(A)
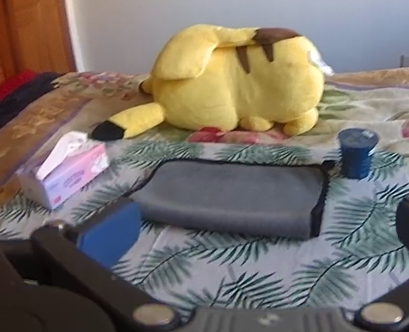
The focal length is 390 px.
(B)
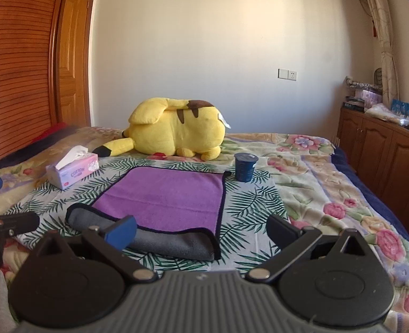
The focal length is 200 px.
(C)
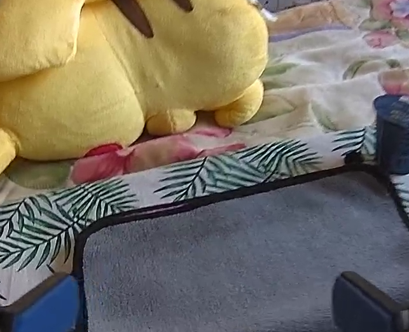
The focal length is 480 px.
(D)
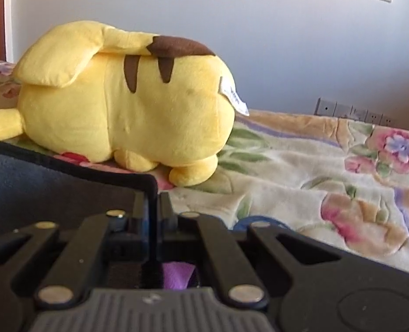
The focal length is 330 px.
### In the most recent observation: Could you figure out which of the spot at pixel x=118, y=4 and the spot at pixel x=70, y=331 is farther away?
spot at pixel x=118, y=4

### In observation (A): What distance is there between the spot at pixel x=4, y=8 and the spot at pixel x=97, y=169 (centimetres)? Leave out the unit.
66.6

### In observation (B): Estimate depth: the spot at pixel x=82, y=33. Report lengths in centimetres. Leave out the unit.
132.9

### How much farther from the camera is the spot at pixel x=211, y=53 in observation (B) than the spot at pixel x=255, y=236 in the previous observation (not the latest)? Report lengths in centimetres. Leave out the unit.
108.7

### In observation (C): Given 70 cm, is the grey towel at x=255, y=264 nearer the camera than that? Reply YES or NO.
YES

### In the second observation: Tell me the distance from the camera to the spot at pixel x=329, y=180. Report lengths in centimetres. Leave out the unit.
59.9

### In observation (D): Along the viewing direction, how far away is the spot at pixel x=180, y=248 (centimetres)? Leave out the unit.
9.4

